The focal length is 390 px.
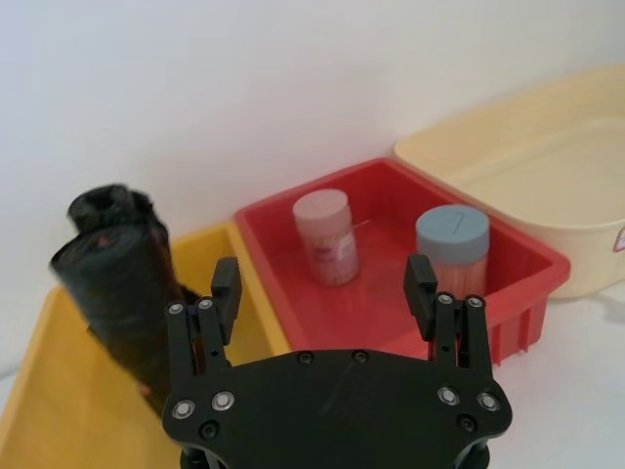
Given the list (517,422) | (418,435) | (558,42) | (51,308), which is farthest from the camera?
(558,42)

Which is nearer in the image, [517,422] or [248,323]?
[517,422]

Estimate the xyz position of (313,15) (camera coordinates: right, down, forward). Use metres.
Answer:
(0.003, -0.204, 0.353)

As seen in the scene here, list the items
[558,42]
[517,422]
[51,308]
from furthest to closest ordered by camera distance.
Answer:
[558,42] > [51,308] > [517,422]

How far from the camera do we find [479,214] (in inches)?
11.09

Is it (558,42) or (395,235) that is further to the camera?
(558,42)

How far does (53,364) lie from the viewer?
29.4 centimetres

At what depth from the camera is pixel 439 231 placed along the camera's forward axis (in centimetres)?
27.7

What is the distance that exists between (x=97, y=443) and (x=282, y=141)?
30.4 cm

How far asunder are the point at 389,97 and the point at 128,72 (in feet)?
0.856

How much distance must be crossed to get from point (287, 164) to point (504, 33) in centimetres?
29.6

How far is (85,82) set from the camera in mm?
300

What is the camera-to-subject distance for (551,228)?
265 millimetres

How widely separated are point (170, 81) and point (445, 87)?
0.303 metres

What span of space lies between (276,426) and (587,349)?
274 millimetres

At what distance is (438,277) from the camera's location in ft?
0.931

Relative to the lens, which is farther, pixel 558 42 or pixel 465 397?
pixel 558 42

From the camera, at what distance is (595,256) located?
0.897 feet

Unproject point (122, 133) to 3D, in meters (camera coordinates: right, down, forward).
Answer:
(-0.160, -0.087, 0.324)

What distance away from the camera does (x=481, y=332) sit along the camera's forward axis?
0.139m

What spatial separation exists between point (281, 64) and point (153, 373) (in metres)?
0.286

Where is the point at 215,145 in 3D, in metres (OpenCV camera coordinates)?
(-0.091, -0.086, 0.364)

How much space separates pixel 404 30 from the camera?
1.294ft
